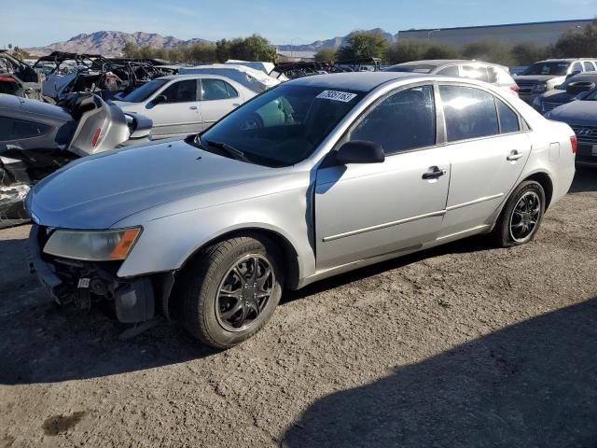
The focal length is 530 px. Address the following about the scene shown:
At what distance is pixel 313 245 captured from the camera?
11.5ft

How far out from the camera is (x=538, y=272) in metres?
4.53

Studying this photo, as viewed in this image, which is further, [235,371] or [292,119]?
[292,119]

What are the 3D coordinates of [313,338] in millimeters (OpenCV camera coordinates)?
(101, 750, 3486)

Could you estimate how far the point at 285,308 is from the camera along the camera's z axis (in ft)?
12.7

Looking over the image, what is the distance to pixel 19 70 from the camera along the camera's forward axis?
47.0 ft

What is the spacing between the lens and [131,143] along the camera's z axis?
241 inches

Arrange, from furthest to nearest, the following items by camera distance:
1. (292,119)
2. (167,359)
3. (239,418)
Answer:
(292,119), (167,359), (239,418)

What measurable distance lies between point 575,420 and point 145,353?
8.02 feet

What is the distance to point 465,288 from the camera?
4223mm

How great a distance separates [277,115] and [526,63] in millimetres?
54287

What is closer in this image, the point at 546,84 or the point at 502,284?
the point at 502,284

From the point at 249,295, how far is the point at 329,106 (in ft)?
5.00

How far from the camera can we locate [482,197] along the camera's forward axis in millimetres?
4461

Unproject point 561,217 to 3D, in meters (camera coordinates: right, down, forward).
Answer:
(3.02, -0.07, 6.10)

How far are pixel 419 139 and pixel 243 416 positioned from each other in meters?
2.40

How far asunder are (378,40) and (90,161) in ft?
203

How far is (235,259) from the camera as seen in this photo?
124 inches

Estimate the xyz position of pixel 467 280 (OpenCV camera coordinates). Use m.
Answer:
(1.39, 0.46, 4.37)

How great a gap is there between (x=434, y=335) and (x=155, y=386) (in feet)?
5.92

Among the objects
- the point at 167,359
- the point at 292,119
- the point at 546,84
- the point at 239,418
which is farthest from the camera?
the point at 546,84

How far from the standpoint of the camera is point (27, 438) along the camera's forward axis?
8.46 feet

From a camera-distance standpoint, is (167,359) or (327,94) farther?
(327,94)
